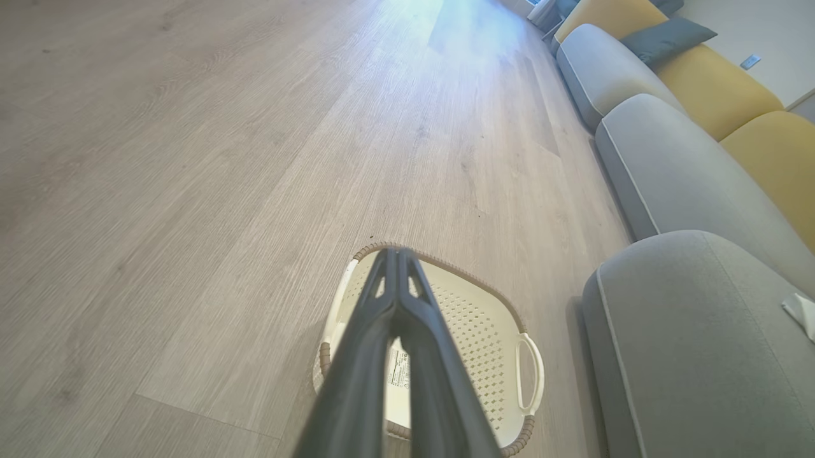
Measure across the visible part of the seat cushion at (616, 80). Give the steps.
Actual size ≈ 48.1 cm
Edges: (580, 112), (640, 60)
Apparent size = sqrt((640 - 580)^2 + (112 - 60)^2) = 79 px
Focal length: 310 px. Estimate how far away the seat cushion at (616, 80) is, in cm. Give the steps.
Distance from the camera = focal length * actual size / apparent size = 310 * 48.1 / 79 = 188.7 cm
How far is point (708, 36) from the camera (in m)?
1.90
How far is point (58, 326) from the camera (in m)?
0.36
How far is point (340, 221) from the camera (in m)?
0.65
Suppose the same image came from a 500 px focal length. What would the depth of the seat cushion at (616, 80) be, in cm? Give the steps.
Distance from the camera = focal length * actual size / apparent size = 500 * 48.1 / 79 = 304.4 cm
